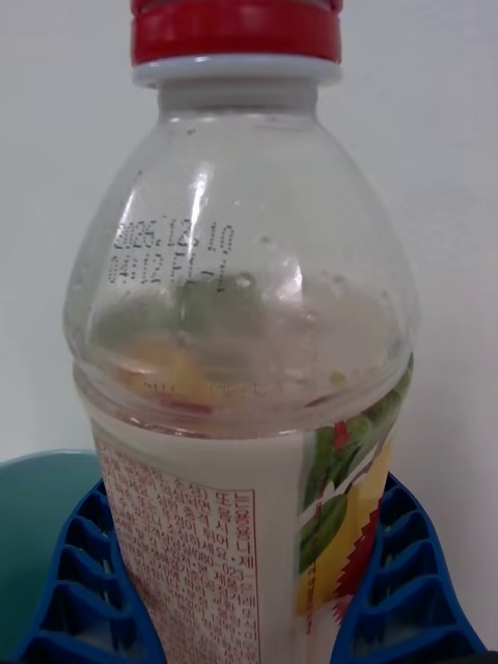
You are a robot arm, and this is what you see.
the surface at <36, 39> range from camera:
25.6 cm
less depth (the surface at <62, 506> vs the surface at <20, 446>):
the surface at <62, 506>
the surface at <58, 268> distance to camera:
32.2 cm
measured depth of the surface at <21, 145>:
29.6 cm
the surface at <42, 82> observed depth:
26.5 cm
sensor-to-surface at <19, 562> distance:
32.5 cm
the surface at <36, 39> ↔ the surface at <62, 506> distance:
33.1 cm
